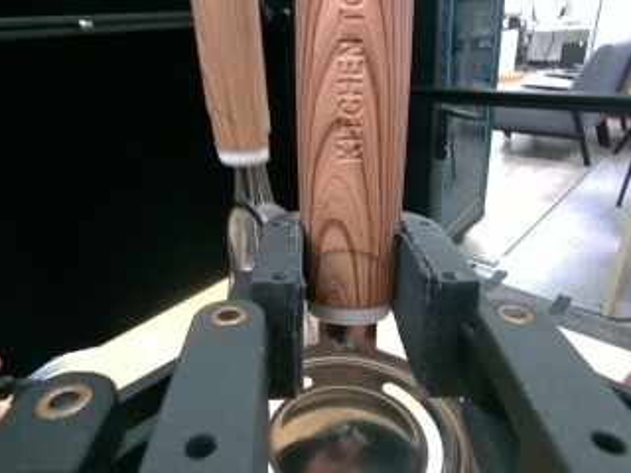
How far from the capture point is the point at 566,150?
3.097 meters

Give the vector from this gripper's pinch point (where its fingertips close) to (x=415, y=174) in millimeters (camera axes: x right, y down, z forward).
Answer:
(350, -231, 1434)

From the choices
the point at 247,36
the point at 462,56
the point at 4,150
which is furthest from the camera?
the point at 462,56

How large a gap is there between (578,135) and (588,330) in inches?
70.65

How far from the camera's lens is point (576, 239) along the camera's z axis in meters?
1.947

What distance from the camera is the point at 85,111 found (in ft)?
3.352

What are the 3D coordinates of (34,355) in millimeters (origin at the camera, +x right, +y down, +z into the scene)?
(-722, 307, 1106)

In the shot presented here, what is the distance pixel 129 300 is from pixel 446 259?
1307mm

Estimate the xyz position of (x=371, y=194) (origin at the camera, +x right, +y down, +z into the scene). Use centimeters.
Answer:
(1.2, -0.9, 9.3)

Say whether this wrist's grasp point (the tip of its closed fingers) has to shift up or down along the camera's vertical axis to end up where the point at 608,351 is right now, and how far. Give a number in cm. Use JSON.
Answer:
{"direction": "down", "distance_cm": 11.6}

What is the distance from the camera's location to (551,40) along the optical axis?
405.4 cm

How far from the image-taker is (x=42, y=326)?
3.602ft

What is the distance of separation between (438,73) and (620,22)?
340.1cm

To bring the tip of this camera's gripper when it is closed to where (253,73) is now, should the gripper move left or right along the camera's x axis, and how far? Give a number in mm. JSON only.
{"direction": "left", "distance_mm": 30}

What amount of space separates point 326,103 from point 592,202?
2654 millimetres

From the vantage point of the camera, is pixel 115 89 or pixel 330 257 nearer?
pixel 330 257

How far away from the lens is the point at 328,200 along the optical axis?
0.308 ft

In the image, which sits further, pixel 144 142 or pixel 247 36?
pixel 144 142

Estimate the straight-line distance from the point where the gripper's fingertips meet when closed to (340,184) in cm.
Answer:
2.7

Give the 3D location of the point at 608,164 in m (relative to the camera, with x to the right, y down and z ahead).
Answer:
(1.924, -0.473, 2.764)

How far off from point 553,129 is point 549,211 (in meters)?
0.826

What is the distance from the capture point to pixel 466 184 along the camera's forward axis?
1.981 m

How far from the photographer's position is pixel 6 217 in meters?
0.971

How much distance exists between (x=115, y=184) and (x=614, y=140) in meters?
3.334

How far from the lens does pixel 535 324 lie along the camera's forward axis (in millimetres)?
69

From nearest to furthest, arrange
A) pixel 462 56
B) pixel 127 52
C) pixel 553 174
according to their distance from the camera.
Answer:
pixel 127 52 → pixel 462 56 → pixel 553 174

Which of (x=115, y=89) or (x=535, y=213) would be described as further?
(x=535, y=213)
